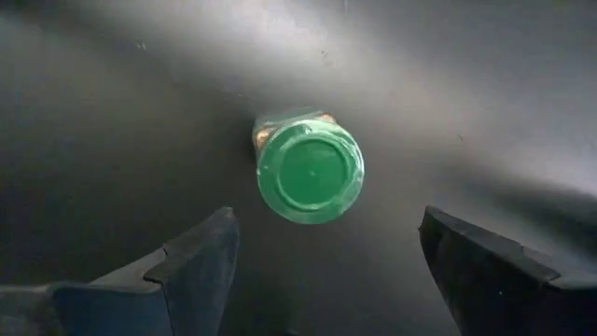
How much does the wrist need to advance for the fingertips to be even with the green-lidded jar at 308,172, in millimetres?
18 mm

